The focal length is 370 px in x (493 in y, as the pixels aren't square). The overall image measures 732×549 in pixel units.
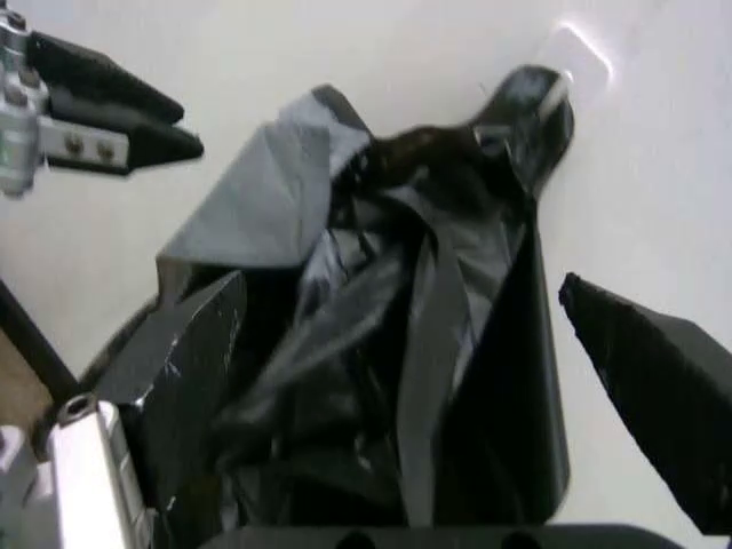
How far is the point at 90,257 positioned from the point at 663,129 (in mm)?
606

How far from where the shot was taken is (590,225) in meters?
0.284

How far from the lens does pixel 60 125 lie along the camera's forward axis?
0.166 meters

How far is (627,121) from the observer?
26.7 cm

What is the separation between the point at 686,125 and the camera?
0.256 meters

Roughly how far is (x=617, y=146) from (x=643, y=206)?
38 mm

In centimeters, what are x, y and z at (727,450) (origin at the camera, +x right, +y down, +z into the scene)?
(6.9, 2.5, 6.9)

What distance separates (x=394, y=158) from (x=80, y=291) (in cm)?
45.8

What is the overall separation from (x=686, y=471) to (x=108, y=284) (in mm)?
557

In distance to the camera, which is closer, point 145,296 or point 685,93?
point 685,93

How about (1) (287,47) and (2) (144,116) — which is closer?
(2) (144,116)

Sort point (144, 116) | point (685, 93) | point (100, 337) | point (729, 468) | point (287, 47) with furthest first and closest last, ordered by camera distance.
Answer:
point (100, 337), point (287, 47), point (685, 93), point (144, 116), point (729, 468)

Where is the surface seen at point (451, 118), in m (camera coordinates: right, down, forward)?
(0.073, -0.097, 0.305)

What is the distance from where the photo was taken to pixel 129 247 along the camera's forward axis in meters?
0.448

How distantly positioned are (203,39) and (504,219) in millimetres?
320

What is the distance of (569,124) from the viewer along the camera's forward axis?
25.7 cm

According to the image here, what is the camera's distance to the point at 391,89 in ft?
1.044

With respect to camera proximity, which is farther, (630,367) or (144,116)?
(144,116)

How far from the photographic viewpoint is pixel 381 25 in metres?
0.313

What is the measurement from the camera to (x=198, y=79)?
380 millimetres

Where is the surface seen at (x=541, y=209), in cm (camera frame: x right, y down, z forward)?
(14.2, -3.9, 29.3)

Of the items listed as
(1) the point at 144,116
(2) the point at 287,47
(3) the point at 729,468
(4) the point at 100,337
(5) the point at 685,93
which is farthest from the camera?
(4) the point at 100,337

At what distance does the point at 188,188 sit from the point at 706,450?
0.433 m
